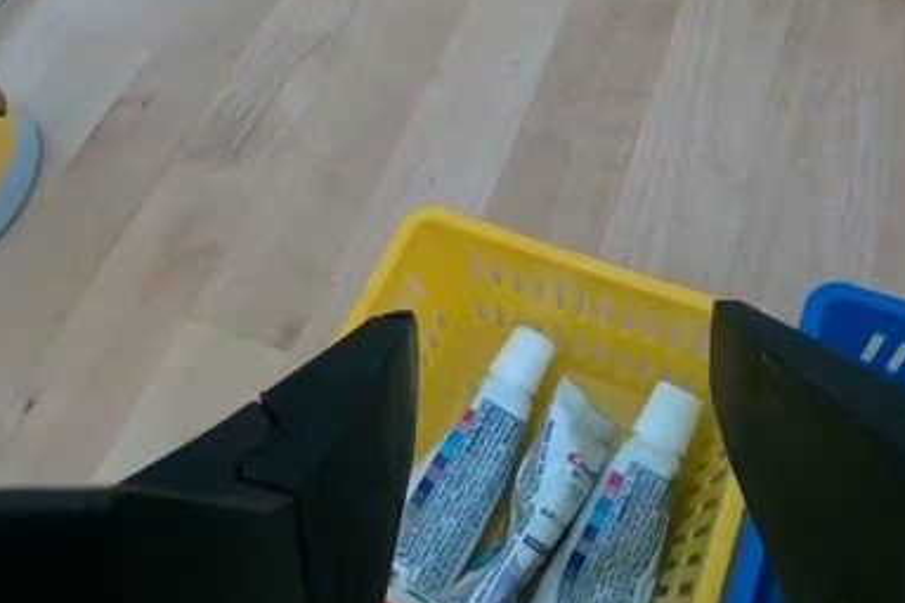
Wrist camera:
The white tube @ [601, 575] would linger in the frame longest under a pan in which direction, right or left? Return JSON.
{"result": "right"}

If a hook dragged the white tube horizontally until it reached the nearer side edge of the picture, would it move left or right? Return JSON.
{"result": "right"}

